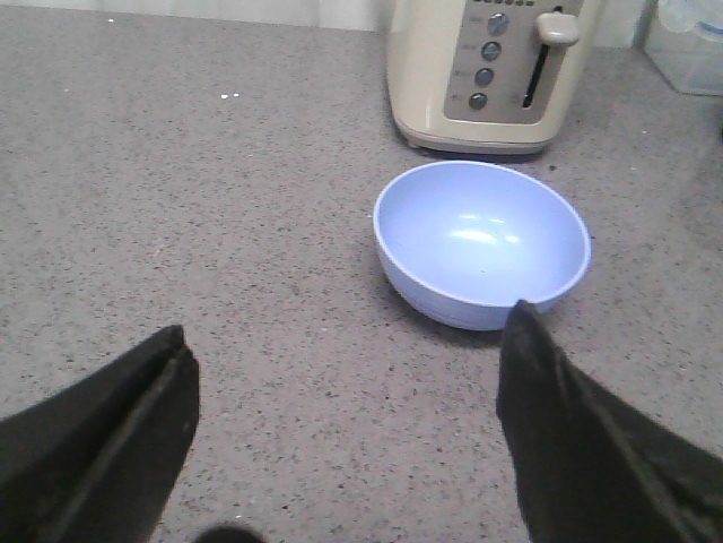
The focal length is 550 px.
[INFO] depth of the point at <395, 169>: 18.7 inches
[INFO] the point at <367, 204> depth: 17.3 inches
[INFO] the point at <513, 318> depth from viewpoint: 4.4 inches
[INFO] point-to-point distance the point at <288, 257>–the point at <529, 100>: 9.0 inches
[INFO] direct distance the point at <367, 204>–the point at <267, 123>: 5.6 inches
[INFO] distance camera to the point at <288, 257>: 15.4 inches
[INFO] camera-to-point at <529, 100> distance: 17.4 inches
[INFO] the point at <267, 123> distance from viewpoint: 20.2 inches
